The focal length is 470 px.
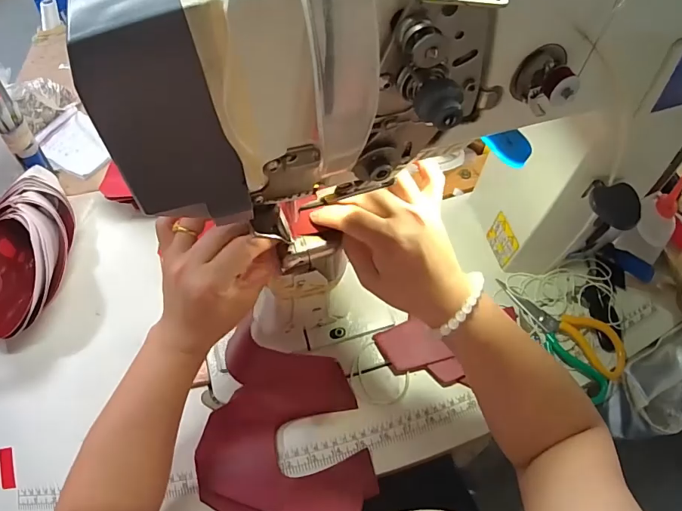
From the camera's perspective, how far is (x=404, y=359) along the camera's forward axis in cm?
49.6

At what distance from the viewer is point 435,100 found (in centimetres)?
18.4

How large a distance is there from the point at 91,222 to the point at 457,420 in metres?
0.556

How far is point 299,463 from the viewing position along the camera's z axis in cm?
43.3

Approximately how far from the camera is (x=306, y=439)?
0.448 m

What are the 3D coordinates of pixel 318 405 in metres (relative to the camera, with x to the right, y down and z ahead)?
(-0.017, 0.149, 0.445)

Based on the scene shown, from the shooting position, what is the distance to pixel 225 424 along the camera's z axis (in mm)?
435

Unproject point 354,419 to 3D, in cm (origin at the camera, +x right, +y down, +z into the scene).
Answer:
(2.0, 16.8, 45.9)

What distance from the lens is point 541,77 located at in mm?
209

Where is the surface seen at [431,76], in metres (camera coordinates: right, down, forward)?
(0.043, -0.076, 0.191)

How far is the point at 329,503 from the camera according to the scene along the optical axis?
1.293 ft

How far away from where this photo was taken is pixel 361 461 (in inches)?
16.66

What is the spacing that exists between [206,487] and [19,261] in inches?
16.78

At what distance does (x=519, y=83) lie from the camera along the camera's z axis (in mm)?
218
